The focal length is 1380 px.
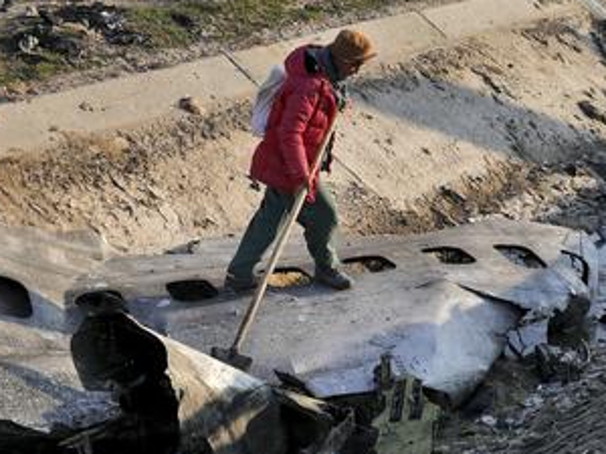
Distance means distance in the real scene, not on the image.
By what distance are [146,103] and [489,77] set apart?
4060mm

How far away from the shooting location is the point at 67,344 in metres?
7.00

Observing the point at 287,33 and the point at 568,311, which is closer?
the point at 568,311

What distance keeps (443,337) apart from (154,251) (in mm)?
2301

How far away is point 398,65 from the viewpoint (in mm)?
12264

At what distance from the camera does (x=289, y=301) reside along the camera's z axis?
7.32m

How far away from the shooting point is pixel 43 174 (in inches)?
347

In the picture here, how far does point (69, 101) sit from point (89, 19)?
1.67 metres

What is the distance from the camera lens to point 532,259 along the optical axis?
8.40 meters

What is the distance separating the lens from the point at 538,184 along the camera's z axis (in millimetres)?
11480

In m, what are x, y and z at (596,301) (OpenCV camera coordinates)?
(1.95, 0.49, 9.24)

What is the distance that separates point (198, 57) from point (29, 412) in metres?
5.17

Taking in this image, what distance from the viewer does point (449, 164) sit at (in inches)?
440

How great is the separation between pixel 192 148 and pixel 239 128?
25.1 inches

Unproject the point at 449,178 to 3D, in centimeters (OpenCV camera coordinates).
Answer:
(117, -39, 1102)

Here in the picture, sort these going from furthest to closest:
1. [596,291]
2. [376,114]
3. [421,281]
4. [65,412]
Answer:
[376,114], [596,291], [421,281], [65,412]

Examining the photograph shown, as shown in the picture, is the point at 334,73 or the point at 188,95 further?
the point at 188,95

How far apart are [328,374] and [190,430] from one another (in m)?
0.99

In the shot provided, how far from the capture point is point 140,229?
29.2 ft

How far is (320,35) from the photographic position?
12193 mm

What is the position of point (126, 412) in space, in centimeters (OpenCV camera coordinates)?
(-80, 84, 630)

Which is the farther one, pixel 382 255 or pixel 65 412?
pixel 382 255

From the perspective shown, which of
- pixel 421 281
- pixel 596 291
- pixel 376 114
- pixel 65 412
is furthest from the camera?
pixel 376 114
